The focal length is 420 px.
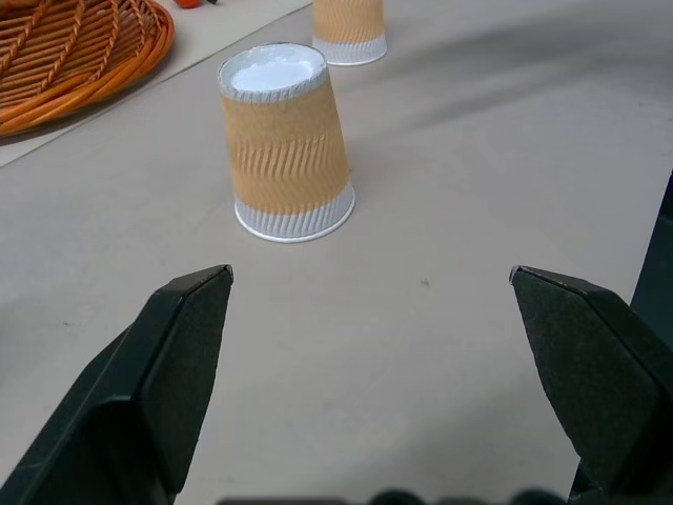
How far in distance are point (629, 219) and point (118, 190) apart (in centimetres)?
30.7

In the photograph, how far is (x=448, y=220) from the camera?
23.4 centimetres

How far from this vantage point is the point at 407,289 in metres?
0.204

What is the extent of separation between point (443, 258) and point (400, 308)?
4.0 centimetres

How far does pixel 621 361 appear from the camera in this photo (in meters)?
0.065

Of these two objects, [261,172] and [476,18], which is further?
[476,18]

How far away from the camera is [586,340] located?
7.4 centimetres

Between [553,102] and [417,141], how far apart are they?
0.375 feet

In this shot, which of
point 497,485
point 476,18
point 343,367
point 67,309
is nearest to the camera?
point 497,485

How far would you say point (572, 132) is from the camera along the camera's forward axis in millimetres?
281

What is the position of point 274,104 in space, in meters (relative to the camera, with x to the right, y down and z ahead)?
(-0.027, -0.066, 0.184)

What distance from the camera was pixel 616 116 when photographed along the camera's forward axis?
291 mm

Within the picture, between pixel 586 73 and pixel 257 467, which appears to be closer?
pixel 257 467

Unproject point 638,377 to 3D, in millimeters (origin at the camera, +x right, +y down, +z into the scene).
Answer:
(46, 19, 62)

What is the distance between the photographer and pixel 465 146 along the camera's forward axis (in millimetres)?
278

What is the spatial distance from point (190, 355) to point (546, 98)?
0.330m

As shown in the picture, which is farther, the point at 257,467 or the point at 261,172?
the point at 261,172

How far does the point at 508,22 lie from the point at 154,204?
37.6 centimetres

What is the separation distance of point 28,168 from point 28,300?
5.06 inches

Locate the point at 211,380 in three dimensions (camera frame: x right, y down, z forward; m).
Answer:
(-0.025, 0.026, 0.084)

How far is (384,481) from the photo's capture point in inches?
5.81

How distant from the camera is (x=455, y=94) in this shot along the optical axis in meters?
0.323

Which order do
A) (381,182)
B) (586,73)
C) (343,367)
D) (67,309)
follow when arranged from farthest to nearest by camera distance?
(586,73) → (381,182) → (67,309) → (343,367)
